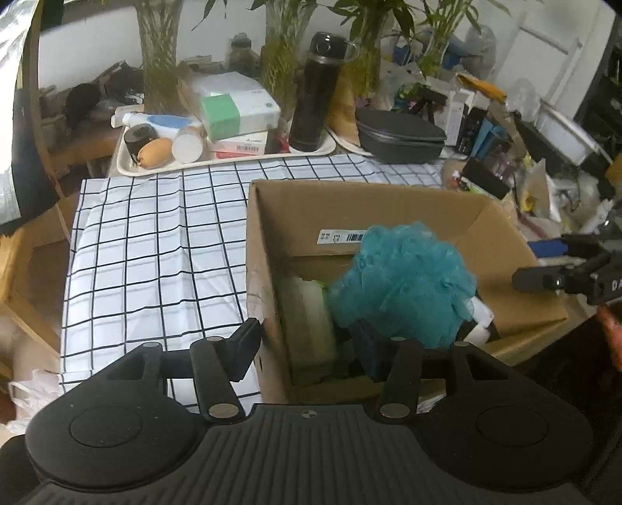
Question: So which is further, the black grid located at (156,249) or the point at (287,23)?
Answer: point at (287,23)

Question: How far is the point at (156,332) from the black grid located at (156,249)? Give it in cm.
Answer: 12.3

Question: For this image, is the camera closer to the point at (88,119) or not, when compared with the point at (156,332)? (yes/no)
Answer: No.

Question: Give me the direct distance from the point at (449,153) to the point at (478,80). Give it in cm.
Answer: 36.1

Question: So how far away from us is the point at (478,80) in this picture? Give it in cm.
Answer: 71.6

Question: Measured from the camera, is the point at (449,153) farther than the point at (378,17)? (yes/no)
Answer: Yes.

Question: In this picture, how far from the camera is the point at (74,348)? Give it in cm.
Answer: 24.2

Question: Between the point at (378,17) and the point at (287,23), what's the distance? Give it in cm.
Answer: 24.4

